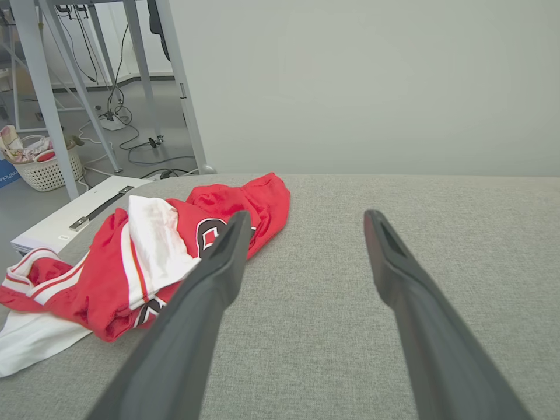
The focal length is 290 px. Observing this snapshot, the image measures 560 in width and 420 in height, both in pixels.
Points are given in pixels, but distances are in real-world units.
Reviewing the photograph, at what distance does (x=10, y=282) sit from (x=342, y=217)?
0.360 metres

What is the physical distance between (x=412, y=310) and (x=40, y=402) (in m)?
0.289

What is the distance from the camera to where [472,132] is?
1.893ft

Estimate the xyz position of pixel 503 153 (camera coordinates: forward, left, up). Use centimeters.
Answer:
(59.0, -49.3, 12.6)

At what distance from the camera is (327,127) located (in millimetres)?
638

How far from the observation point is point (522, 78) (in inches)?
19.62

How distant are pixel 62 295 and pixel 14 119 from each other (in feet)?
8.061

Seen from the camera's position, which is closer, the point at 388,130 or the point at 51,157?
the point at 388,130

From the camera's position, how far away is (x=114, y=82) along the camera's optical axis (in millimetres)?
2159

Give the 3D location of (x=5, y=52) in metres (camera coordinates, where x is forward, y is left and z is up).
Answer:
(1.749, 1.743, 0.996)

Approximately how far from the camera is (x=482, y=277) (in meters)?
0.263

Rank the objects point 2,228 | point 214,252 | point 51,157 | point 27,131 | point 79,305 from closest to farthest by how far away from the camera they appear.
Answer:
point 214,252 < point 79,305 < point 2,228 < point 51,157 < point 27,131

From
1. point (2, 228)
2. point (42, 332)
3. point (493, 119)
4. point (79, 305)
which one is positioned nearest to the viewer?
point (79, 305)

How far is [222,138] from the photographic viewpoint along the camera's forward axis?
0.712m

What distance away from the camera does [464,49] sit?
49.3 cm

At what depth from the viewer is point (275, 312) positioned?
0.842 ft

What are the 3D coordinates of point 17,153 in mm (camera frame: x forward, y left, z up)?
(1168, 1077, 231)

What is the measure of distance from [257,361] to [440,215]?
10.69 inches

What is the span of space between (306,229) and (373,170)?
408mm

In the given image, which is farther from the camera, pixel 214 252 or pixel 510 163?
pixel 510 163

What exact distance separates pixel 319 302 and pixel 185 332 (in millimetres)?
210

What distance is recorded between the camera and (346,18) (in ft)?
1.655

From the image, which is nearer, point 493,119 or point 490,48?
point 490,48
